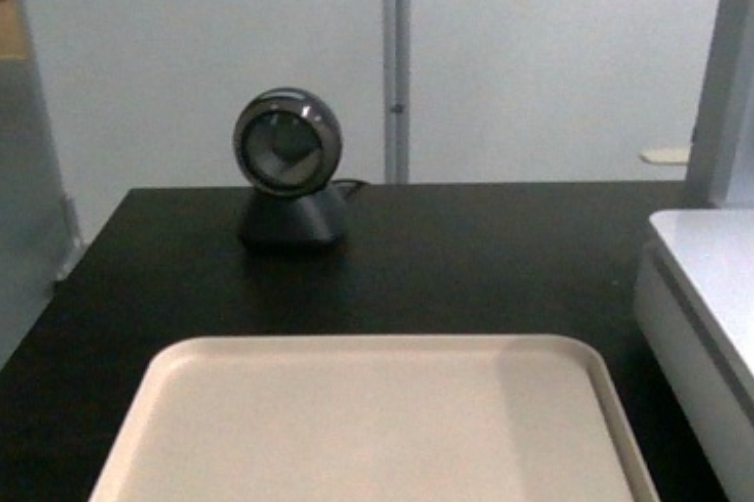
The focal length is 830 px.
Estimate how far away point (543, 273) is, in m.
0.67
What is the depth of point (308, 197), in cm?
71.1
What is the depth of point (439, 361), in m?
0.57
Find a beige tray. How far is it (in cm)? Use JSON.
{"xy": [279, 462], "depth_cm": 48.4}
